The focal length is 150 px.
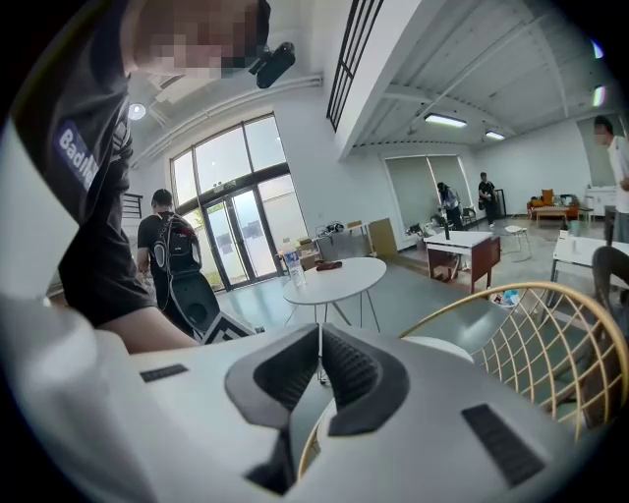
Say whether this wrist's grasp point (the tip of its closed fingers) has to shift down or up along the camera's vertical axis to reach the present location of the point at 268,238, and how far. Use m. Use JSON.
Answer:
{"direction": "up", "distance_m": 0.327}

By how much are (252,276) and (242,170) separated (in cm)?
272.3

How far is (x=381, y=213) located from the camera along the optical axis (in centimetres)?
339.8

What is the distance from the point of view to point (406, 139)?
3.013 metres

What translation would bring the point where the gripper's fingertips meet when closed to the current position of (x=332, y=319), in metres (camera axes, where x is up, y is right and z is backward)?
(-0.701, 0.156, -1.392)

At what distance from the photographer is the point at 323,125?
301.5 cm

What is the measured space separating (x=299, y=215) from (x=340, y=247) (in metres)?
1.243

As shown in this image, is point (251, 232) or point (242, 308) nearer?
point (242, 308)

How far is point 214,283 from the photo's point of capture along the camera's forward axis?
3515mm

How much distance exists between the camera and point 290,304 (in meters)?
2.119

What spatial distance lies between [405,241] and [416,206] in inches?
42.41

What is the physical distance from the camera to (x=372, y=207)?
3365 millimetres

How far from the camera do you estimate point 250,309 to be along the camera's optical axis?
226.5 cm

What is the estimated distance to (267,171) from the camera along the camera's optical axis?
3.259m

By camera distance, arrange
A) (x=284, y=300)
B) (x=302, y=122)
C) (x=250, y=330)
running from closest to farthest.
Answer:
1. (x=250, y=330)
2. (x=284, y=300)
3. (x=302, y=122)

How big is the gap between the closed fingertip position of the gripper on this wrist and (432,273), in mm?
1930

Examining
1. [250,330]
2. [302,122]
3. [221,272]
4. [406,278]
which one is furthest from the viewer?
[221,272]

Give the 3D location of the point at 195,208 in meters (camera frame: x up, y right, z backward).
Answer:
(1.092, -3.309, -3.226)

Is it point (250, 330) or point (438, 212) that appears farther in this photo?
point (438, 212)

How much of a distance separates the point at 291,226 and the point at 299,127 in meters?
2.469

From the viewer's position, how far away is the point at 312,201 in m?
3.240

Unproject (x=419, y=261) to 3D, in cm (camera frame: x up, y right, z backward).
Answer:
(-22.4, 182.7, -240.2)

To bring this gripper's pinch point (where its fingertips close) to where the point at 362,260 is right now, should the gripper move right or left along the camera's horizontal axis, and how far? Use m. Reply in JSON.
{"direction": "right", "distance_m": 0.240}

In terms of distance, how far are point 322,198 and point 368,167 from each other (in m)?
1.397

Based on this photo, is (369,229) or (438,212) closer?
(369,229)

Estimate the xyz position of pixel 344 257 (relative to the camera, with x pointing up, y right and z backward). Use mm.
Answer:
(-187, 573, -3269)

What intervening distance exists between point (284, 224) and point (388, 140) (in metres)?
3.377
